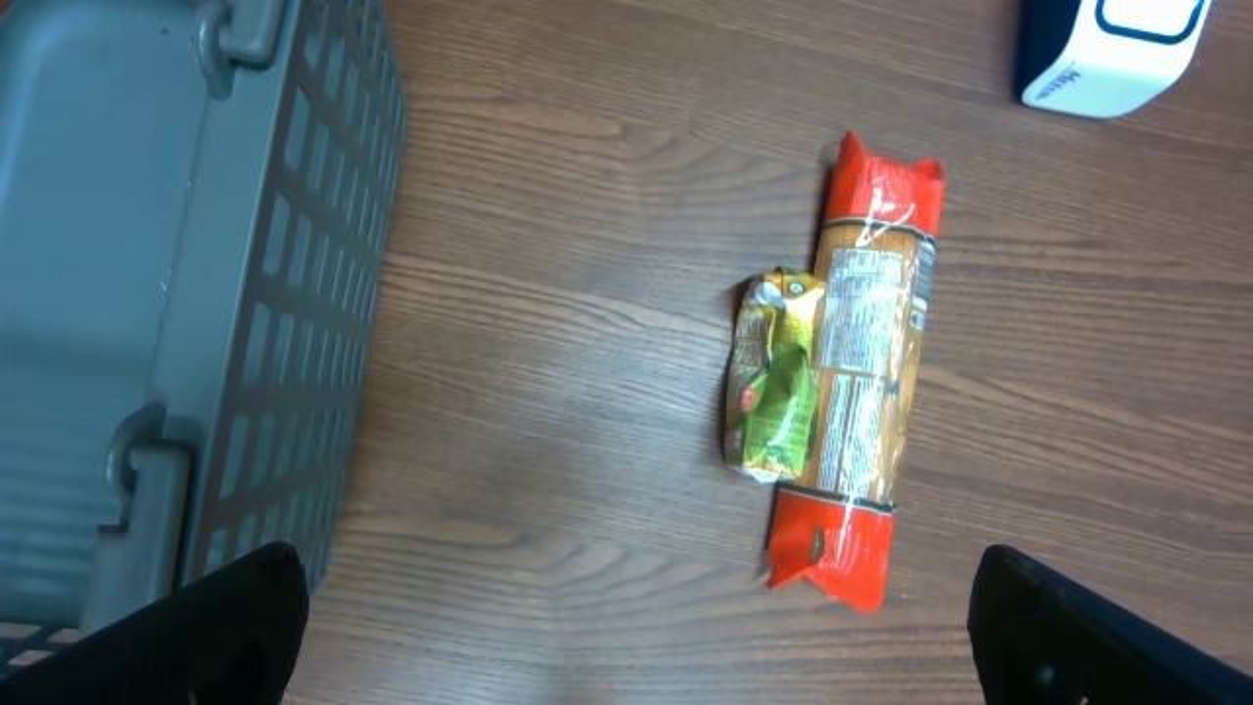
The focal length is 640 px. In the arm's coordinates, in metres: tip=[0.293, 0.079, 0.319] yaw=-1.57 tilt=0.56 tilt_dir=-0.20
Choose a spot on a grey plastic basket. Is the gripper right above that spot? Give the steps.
Grey plastic basket: at (202, 149)
Going straight down, the gripper lands at: (565, 452)
Offset right in the picture ≈ -0.108 m
Offset up in the picture ≈ 0.095 m
Picture right, in the arm's axes = (cos(yaw), sin(yaw)) = (cos(-1.57), sin(-1.57)) = (0.001, -1.000)
Picture up, in the arm's axes = (-sin(yaw), cos(yaw)) = (1.000, 0.001)
Move = offset right × picture right + offset up × picture up = -0.108 × (0.001, -1.000) + 0.095 × (1.000, 0.001) = (0.095, 0.108) m
Target = tip + move = (0.293, 0.079) + (0.095, 0.108) = (0.388, 0.187) m
Distance to move = √(0.095² + 0.108²) = 0.144 m
Lined up (within 0.02 m)? 0.144 ≥ 0.02, so no
